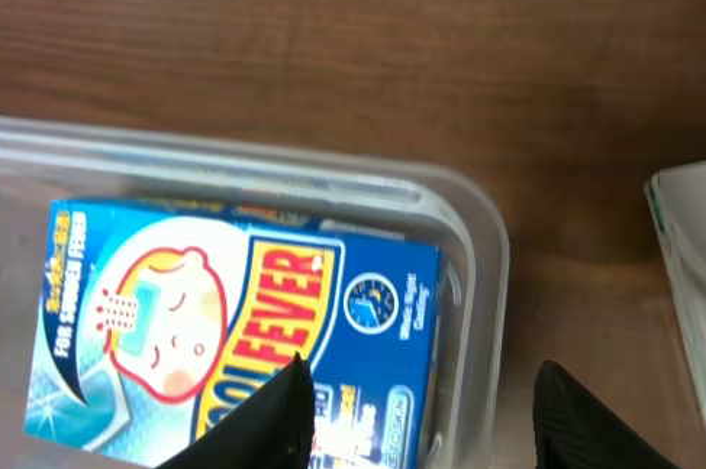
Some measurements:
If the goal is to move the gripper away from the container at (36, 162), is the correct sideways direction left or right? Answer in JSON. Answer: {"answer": "right"}
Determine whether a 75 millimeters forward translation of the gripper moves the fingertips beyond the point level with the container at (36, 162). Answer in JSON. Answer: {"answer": false}
